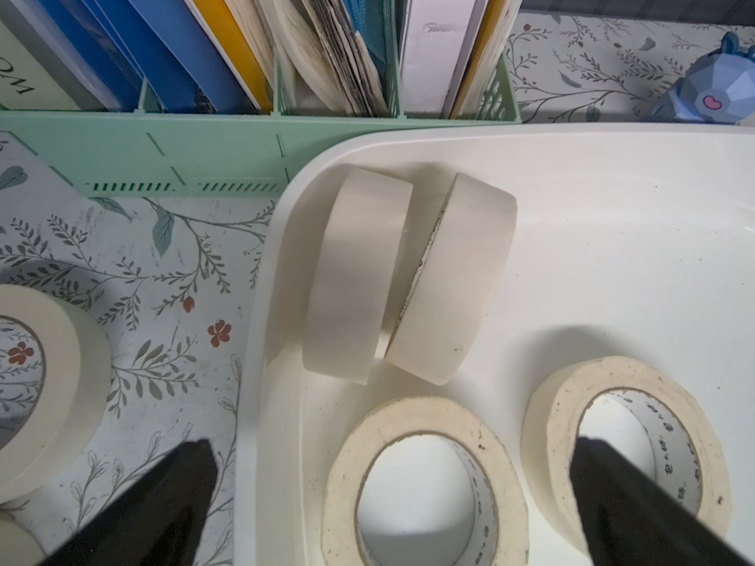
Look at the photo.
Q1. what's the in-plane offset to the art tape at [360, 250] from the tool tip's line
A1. 1.3 cm left, 0.2 cm up

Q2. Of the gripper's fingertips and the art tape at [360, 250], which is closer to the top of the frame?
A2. the art tape at [360, 250]

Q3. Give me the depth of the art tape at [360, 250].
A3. 18.4 cm

